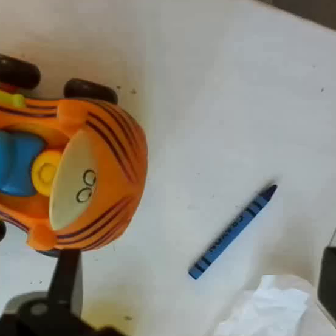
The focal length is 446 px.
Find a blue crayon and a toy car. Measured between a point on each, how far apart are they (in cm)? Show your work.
Blue crayon: at (232, 232), depth ≈ 30.1 cm
Toy car: at (118, 156), depth ≈ 20.9 cm
Difference across the image ≈ 8.7 cm
Depth difference = 30.1 − 20.9 = 9.2 cm
Distance = √(difference across the image² + depth difference²) = √(8.7² + 9.2²) = 12.7 cm
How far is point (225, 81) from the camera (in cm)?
27.3
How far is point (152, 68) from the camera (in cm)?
25.8
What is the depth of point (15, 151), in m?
0.201
